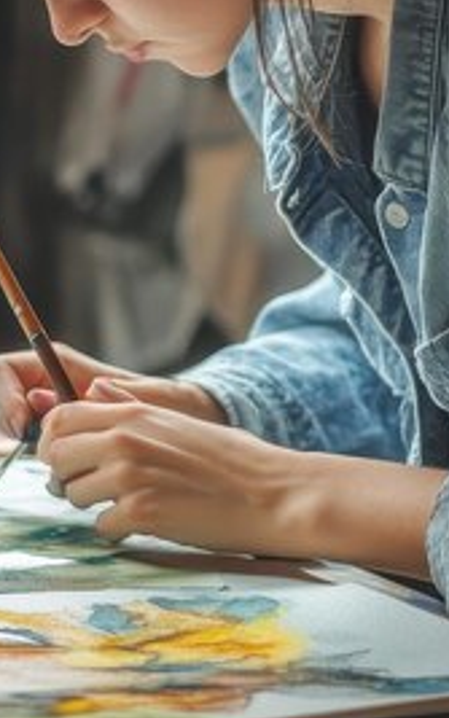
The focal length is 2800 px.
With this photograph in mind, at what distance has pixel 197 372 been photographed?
193 centimetres

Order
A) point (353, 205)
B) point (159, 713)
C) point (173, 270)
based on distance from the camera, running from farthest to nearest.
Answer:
point (173, 270)
point (353, 205)
point (159, 713)

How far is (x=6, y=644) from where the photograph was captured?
1.37 meters

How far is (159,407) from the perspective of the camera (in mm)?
1771

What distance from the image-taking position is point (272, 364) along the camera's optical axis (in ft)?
6.35

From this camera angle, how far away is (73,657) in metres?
1.34

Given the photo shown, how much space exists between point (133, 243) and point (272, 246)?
25 centimetres

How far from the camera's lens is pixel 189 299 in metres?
4.04

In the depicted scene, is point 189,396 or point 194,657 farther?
point 189,396

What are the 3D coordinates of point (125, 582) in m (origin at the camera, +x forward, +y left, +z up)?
(1.52, 0.05, -0.12)

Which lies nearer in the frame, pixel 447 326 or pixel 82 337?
pixel 447 326

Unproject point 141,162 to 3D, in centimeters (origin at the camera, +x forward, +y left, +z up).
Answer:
(406, 12, 28)

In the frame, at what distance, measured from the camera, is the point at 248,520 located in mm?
1563

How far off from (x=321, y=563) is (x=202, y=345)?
2.53 metres

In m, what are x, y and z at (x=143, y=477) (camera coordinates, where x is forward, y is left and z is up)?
(1.59, 0.05, -0.07)

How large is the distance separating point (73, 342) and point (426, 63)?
2.64m

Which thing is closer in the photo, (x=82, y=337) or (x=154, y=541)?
(x=154, y=541)

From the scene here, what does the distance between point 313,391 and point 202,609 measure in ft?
1.63

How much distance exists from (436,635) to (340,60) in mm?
523

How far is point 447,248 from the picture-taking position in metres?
1.60

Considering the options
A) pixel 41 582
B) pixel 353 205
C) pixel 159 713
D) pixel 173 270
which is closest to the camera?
pixel 159 713

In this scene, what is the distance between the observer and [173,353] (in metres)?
4.09

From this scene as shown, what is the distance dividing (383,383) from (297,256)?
195 centimetres
